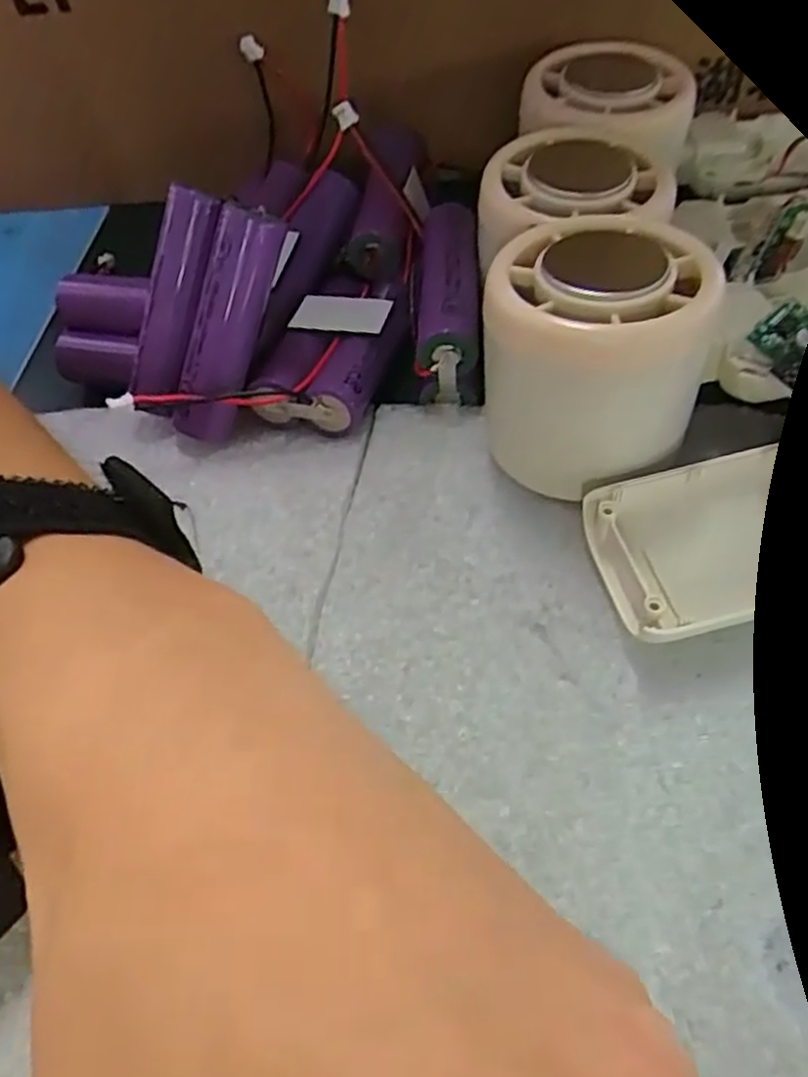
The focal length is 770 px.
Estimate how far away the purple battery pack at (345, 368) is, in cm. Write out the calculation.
Opposite edges: (390, 282), (295, 422)
True size ≈ 5.3 cm
Apparent size = √((390 − 295)² + (422 − 282)²) = 169 px
Distance = focal length × true size / apparent size = 770 × 5.3 / 169 = 24.1 cm
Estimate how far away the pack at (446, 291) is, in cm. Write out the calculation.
Opposite edges: (448, 203), (446, 403)
True size ≈ 6.4 cm
Apparent size = √((448 − 446)² + (403 − 203)²) = 200 px
Distance = focal length × true size / apparent size = 770 × 6.4 / 200 = 24.6 cm
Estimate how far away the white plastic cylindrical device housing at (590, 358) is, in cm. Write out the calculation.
Opposite edges: (579, 216), (579, 502)
True size ≈ 7.4 cm
Apparent size = 502 − 216 = 286 px
Distance = focal length × true size / apparent size = 770 × 7.4 / 286 = 19.9 cm
